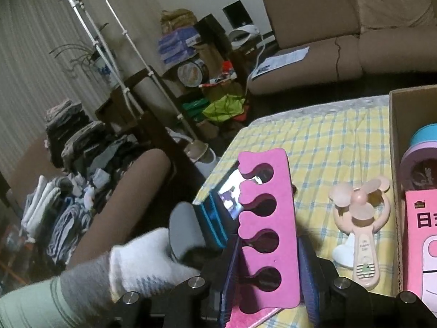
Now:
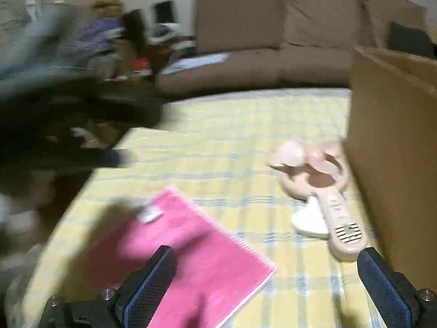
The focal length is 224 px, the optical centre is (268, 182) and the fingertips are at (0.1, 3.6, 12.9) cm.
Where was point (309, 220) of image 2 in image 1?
[343, 255]
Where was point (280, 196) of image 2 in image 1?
[331, 228]
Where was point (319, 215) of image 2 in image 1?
[352, 250]
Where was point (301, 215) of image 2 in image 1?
[340, 248]
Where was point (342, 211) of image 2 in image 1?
[367, 251]
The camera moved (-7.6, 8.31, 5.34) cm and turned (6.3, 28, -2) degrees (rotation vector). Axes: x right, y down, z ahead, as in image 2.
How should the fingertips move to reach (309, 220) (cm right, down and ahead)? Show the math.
In image 1: (343, 255)
Lens distortion: too large to triangulate
Depth ≈ 20.0 cm
Right of the camera ≈ 3.8 cm
Down from the camera ≈ 3.5 cm
Offset = (right, down, depth) − fingertips = (3.8, 3.5, 20.0) − (0.1, 3.6, 12.9) = (3.7, -0.1, 7.1) cm
Between the fingers? no
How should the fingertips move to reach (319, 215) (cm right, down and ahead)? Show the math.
In image 1: (352, 250)
Lens distortion: too large to triangulate
Depth ≈ 20.3 cm
Right of the camera ≈ 4.8 cm
Down from the camera ≈ 3.1 cm
Offset = (right, down, depth) − fingertips = (4.8, 3.1, 20.3) − (0.1, 3.6, 12.9) = (4.7, -0.5, 7.4) cm
Between the fingers? no
